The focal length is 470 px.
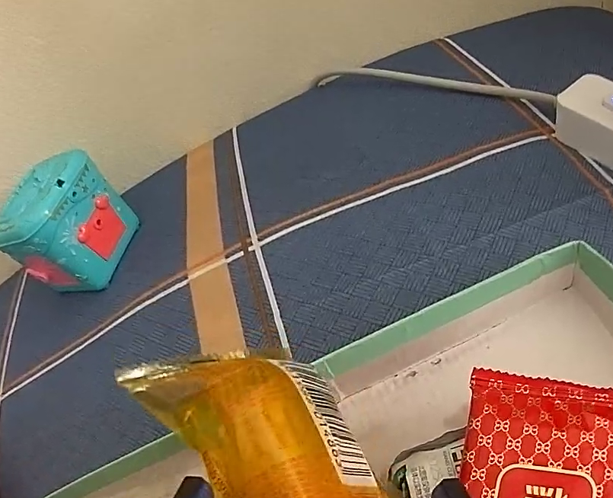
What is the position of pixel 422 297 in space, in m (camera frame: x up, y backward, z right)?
(-0.022, -0.215, 0.054)

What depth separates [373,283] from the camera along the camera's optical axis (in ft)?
0.755

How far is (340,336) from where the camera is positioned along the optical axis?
21.8cm

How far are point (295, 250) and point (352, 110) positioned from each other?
13.8cm

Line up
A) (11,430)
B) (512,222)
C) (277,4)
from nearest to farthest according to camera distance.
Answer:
(512,222) < (11,430) < (277,4)

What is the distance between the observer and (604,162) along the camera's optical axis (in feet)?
0.757

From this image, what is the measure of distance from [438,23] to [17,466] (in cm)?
47.7

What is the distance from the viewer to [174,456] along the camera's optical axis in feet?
0.620

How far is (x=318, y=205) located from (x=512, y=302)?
0.133m

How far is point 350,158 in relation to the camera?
30.1cm

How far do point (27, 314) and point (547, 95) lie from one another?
43.0 centimetres

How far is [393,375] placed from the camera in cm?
19.4

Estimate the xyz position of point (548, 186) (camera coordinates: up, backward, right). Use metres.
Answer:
(0.040, -0.234, 0.131)

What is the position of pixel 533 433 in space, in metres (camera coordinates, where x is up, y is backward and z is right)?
(-0.054, -0.125, 0.071)

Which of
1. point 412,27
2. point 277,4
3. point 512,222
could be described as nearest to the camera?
point 512,222

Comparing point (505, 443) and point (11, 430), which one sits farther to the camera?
point (11, 430)

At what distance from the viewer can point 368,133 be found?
1.029ft

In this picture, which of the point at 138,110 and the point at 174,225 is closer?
the point at 174,225

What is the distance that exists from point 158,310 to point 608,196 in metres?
0.270

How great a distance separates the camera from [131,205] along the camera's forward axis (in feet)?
1.257

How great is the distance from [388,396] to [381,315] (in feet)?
0.135

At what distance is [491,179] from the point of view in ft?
0.820

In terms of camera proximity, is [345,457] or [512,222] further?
[512,222]
